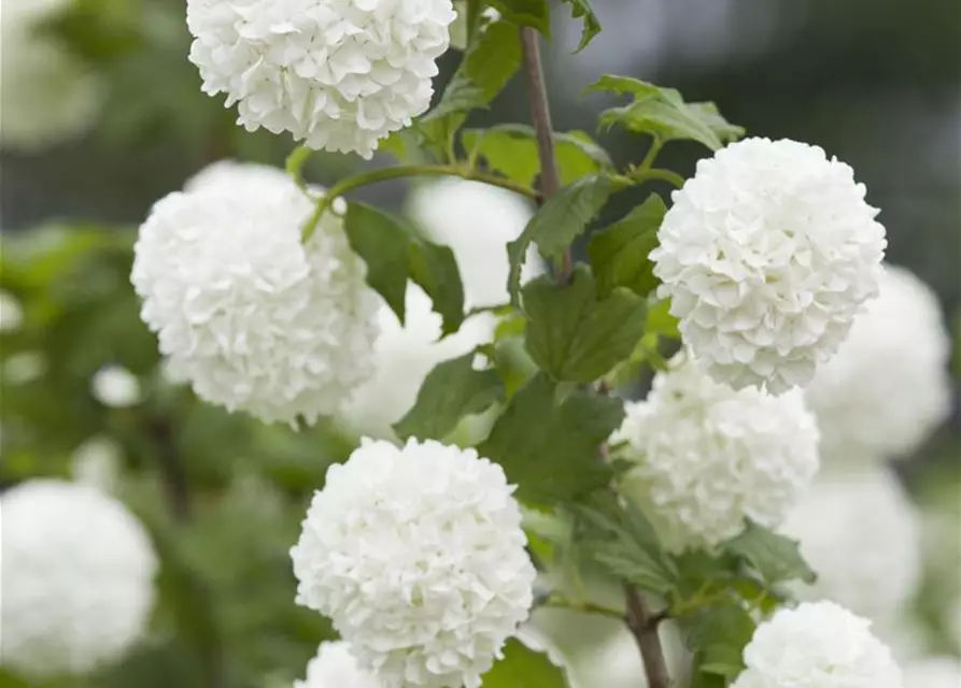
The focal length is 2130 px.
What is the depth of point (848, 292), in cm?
50.9
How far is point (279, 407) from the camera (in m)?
0.595
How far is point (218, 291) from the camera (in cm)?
58.1
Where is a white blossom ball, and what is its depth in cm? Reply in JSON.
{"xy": [256, 299], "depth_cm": 58.1}
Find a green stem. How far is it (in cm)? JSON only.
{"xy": [405, 173], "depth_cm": 57.2}
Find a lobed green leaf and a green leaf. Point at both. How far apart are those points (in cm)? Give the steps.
Lobed green leaf: pixel (553, 441), depth: about 56.1 cm
Green leaf: pixel (665, 113), depth: about 54.0 cm
Gap in the image plane: about 8.9 cm
Depth gap = 56.1 - 54.0 = 2.1 cm
Distance = sqrt(gap in the image plane^2 + depth gap^2) = sqrt(8.9^2 + 2.1^2) = 9.1 cm
